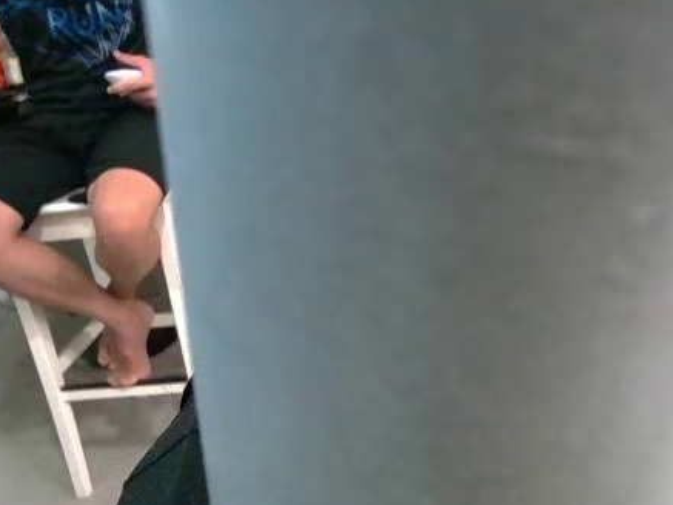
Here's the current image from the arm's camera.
Q1. Check if the surface at (445, 65) is closer to camera than the surface at (59, 237).
a: No
b: Yes
A1. b: Yes

Q2. distance from camera to the surface at (167, 501)?
a: 6.5cm
b: 11.3cm
A2. a: 6.5cm

Q3. please estimate depth for the surface at (116, 308)
a: 67.8cm
b: 112.9cm
A3. b: 112.9cm

